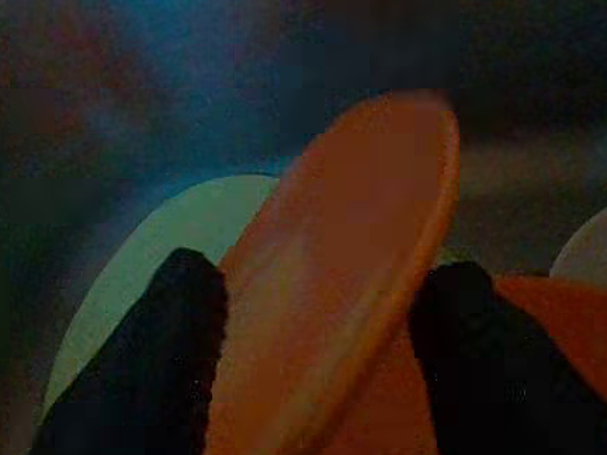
What's the camera depth reading for the point at (335, 333)?
A) 3.4 inches B) 6.2 inches
Answer:
A)
Range to the point at (134, 429)?
A) 1.6 inches B) 0.7 inches C) 2.4 inches D) 1.1 inches
Answer:
C)
please estimate depth for the point at (585, 429)
A) 1.5 inches B) 2.5 inches C) 1.0 inches
Answer:
B)
The point at (131, 429) is how far from the camera?
A) 1.1 inches B) 2.4 inches C) 0.5 inches
Answer:
B)
Let me know the depth of the point at (214, 271).
A) 6.9 inches B) 3.5 inches
Answer:
B)
